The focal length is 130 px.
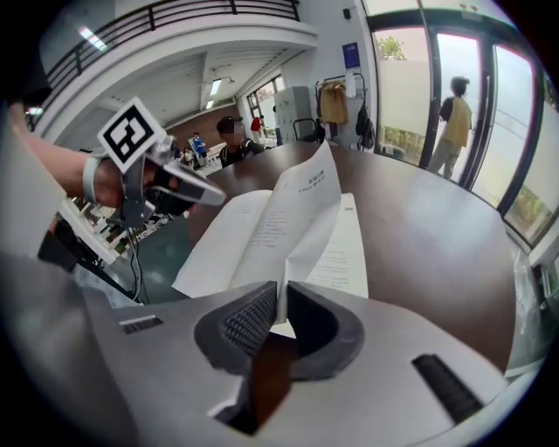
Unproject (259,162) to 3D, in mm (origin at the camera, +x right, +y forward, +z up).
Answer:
(-110, 650, 292)

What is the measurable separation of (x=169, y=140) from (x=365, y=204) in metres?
0.399

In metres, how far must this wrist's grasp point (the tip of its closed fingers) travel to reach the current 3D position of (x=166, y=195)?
0.193

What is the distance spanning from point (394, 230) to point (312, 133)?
3.602 m

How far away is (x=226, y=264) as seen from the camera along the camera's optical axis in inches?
9.37

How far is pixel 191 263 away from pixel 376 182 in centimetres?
54.2

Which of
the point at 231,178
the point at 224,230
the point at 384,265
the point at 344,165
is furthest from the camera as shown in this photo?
the point at 231,178

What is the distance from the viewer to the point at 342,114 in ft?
6.537

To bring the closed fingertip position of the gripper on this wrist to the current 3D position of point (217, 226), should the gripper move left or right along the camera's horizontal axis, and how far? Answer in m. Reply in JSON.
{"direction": "left", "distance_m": 0.159}

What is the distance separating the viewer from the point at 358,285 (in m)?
0.142

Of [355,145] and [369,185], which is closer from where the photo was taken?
[369,185]

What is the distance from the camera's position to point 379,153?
86.99 inches

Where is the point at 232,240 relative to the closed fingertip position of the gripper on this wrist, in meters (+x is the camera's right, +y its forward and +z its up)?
(-0.100, 0.173, 0.006)

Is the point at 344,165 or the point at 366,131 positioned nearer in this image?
the point at 344,165

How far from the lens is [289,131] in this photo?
310.7 cm

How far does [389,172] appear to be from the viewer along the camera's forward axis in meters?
0.377

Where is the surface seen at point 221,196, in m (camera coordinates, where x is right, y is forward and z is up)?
(-0.093, 0.195, 0.035)

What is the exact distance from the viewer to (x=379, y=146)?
2126mm

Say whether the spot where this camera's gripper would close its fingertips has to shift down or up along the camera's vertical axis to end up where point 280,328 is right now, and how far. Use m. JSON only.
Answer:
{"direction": "down", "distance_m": 0.080}

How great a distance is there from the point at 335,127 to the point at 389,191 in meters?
2.764

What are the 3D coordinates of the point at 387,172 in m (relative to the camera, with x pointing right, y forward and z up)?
(0.376, 0.379, 0.165)

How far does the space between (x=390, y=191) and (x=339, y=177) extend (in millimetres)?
161

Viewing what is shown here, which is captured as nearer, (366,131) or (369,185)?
(369,185)

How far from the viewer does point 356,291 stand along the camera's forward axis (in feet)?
0.451

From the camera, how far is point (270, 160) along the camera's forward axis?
0.651 meters

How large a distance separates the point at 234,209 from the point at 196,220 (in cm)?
13.5

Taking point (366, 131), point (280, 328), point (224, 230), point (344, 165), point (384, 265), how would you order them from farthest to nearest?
point (366, 131), point (344, 165), point (224, 230), point (384, 265), point (280, 328)
